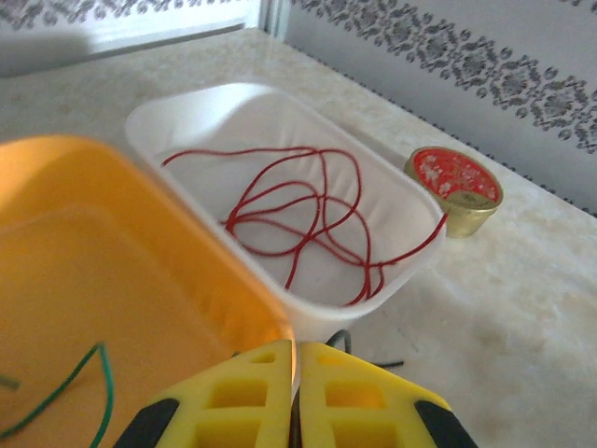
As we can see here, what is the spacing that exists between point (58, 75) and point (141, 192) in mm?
287

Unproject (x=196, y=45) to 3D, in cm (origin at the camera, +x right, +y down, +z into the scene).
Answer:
(-14.1, -26.8, 53.7)

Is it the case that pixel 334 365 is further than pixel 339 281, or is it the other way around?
pixel 339 281

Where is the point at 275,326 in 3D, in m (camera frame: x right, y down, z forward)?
(-0.009, 0.052, 0.192)

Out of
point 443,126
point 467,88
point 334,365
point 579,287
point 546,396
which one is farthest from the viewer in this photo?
point 443,126

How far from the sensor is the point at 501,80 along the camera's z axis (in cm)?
49.2

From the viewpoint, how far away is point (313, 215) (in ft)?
1.103

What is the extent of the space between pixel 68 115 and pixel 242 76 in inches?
8.88

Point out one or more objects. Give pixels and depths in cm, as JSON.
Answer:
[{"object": "rounded white tray", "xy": [233, 117], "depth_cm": 36.5}, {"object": "smooth orange tray", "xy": [112, 280], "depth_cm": 25.4}]

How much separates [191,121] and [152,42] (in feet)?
0.891

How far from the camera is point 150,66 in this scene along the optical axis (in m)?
0.468

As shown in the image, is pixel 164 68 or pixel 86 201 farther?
pixel 164 68

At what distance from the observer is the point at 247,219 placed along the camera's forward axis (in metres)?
0.311

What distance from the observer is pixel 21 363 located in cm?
20.8

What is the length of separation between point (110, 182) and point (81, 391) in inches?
5.44

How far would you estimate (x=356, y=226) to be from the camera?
13.03 inches

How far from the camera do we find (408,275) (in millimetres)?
231

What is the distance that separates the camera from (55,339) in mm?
221
